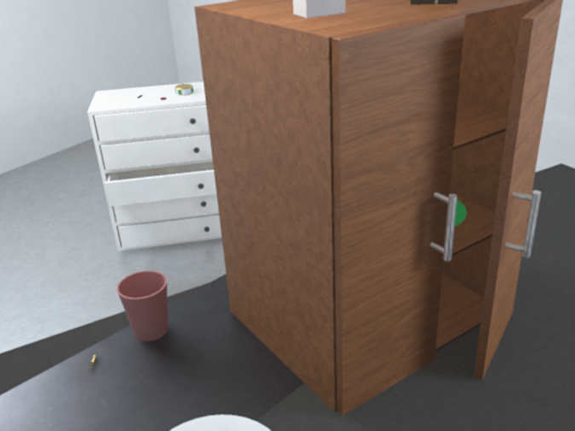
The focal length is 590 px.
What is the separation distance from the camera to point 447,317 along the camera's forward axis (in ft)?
3.526

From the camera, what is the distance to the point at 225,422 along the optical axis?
0.873 m

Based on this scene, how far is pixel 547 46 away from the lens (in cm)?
79.4

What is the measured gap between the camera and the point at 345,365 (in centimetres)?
84.4

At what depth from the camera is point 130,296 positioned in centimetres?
108.0

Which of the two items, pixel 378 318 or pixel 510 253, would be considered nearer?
pixel 378 318

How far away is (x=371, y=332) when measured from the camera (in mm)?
852

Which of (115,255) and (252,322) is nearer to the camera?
(252,322)

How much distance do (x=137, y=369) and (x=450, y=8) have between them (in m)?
0.746

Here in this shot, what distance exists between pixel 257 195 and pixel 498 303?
40.8 centimetres

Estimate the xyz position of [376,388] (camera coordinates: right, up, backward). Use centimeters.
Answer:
(13.9, -26.9, -91.4)

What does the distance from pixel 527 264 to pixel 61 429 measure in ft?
3.051

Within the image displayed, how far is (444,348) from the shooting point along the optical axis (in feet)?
3.317

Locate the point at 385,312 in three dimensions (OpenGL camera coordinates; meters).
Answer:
(0.142, -0.141, -0.853)

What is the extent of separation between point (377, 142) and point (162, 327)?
56.6cm

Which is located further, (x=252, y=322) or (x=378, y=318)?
(x=252, y=322)

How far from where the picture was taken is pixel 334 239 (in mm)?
754
